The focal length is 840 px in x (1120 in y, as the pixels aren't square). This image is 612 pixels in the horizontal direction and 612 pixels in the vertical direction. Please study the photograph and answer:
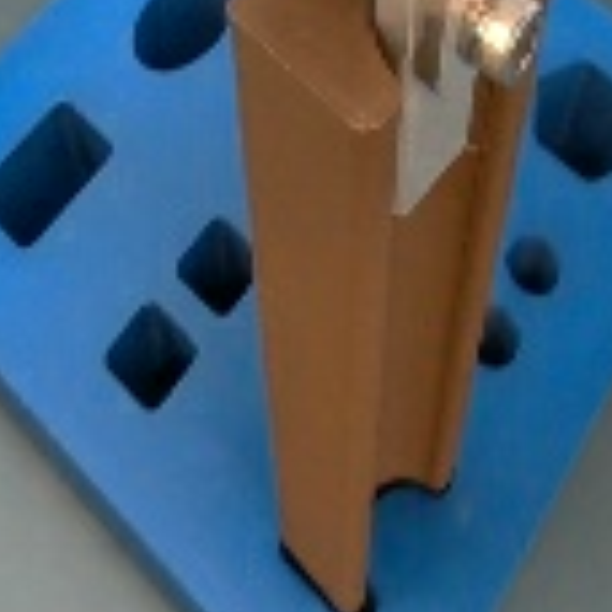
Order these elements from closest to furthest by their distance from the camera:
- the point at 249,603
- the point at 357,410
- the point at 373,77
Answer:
the point at 373,77 → the point at 357,410 → the point at 249,603

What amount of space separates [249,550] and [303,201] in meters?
0.13

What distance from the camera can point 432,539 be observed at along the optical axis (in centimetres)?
24.5

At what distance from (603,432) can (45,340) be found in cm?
20.0

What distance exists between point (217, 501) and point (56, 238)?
0.09 metres

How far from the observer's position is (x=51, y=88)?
304mm

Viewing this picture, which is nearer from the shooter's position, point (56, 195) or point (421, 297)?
point (421, 297)

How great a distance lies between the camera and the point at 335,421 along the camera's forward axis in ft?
0.55

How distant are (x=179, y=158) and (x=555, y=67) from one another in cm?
14.3

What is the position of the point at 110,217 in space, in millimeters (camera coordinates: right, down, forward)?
(-66, -22, 284)

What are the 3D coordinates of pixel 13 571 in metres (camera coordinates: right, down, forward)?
(-0.100, 0.068, 0.289)

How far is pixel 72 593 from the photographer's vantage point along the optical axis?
286mm

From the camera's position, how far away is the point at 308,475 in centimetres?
19.3

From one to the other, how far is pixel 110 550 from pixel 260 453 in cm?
7.3

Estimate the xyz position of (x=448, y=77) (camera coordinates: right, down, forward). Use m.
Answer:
(0.020, -0.024, 0.118)

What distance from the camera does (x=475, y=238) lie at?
16.9cm

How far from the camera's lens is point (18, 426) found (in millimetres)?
310

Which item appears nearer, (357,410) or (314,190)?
(314,190)

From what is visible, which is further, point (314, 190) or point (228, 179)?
point (228, 179)

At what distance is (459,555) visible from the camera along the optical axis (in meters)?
0.24

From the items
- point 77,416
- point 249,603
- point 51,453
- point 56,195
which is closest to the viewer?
point 249,603

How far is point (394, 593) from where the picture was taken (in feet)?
0.78

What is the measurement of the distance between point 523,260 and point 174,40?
15.7cm
